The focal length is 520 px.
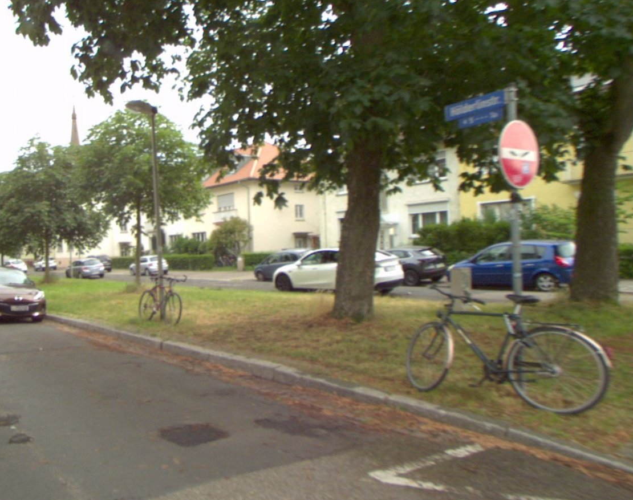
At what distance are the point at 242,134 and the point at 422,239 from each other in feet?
64.5

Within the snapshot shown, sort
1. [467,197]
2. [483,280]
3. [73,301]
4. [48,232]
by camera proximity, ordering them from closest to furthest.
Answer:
[467,197] → [73,301] → [483,280] → [48,232]

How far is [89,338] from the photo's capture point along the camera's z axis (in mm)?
10018

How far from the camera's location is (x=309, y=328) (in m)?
9.05

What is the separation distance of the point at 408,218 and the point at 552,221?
9189mm

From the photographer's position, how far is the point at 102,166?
1630 cm

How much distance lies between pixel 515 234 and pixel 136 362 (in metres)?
21.3

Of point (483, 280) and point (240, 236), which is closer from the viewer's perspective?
point (483, 280)

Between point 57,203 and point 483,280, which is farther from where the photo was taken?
point 57,203

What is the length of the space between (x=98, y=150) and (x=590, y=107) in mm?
12293

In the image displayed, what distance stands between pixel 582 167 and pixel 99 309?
11148 millimetres

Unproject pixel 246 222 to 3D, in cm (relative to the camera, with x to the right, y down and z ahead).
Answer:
(-580, -214, 4015)

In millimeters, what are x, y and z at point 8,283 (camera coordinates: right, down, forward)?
(-9211, 988, 13649)

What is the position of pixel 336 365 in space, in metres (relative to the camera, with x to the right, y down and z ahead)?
(0.15, 1.50, 7.10)

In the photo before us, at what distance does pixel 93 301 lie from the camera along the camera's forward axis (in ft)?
50.7

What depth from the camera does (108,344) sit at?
931 centimetres

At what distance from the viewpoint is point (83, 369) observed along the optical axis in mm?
7002

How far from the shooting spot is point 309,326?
9.12 metres

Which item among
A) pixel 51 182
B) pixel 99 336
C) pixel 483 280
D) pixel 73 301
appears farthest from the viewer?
pixel 51 182

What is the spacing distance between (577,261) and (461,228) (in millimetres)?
15063

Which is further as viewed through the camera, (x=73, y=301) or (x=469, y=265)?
(x=469, y=265)

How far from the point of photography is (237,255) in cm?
4224

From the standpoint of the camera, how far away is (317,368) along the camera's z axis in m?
6.92
